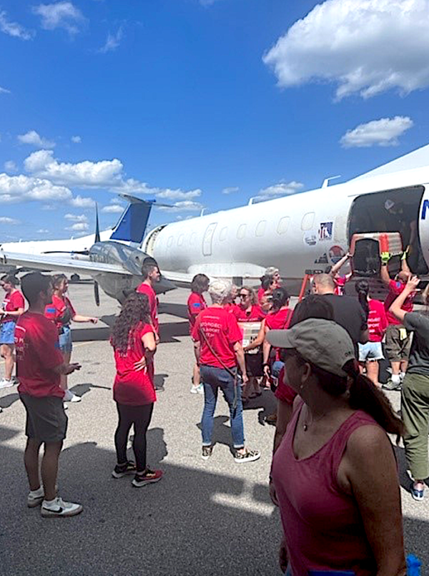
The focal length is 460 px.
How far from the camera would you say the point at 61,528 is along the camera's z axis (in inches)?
135

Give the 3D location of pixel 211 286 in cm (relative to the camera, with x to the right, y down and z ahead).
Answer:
(-3, -1, 478)

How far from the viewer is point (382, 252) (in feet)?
26.2

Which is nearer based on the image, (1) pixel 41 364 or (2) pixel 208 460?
(1) pixel 41 364

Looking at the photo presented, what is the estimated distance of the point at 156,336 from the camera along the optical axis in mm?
5059

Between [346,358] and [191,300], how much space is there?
5711mm

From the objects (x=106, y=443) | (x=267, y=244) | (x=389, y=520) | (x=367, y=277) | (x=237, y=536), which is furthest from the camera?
(x=267, y=244)

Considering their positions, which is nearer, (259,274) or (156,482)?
(156,482)

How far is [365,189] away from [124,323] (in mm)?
6724

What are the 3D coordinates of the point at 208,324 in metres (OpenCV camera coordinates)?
(-0.06, 0.36, 4.59)

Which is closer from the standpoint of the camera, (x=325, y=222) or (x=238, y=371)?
(x=238, y=371)

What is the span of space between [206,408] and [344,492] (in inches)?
128

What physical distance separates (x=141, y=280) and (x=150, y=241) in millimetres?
5240

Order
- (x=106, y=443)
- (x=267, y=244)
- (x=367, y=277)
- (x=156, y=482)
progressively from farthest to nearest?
(x=267, y=244), (x=367, y=277), (x=106, y=443), (x=156, y=482)

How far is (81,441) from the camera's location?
5.04m

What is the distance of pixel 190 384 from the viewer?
7301 mm

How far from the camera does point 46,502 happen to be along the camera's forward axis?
3.58m

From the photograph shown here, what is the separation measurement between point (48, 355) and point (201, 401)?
3.18 meters

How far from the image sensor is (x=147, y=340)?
160 inches

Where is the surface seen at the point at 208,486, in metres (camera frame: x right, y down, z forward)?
(-0.05, 1.72, 4.02)

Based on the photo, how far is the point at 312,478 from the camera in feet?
5.00

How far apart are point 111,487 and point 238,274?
873 cm

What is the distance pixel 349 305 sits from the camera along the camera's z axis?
376 cm
